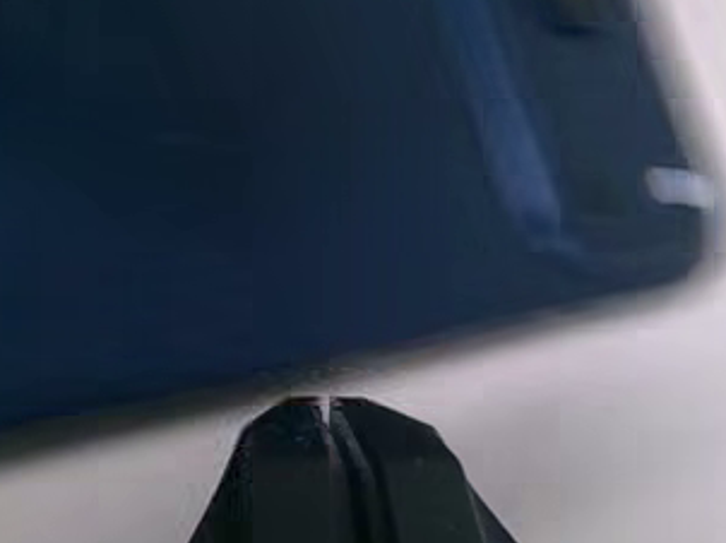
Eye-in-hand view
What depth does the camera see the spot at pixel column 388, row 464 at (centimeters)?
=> It's roughly 7.5 cm from the lens.
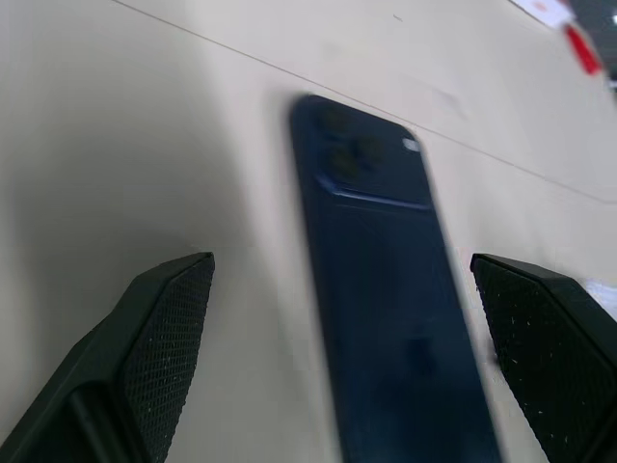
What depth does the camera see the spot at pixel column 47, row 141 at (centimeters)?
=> It's roughly 9.6 cm from the lens.
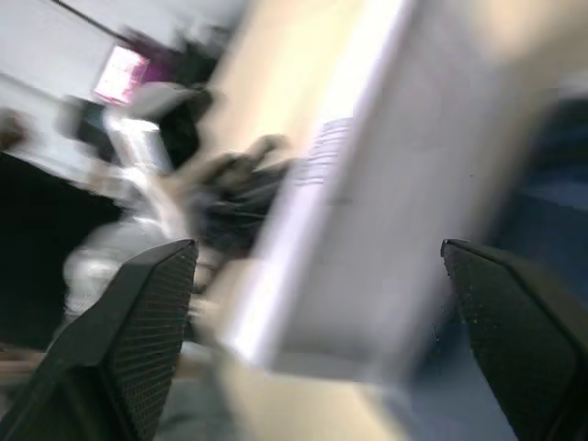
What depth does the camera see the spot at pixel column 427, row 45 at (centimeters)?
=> It's roughly 15.5 cm from the lens.
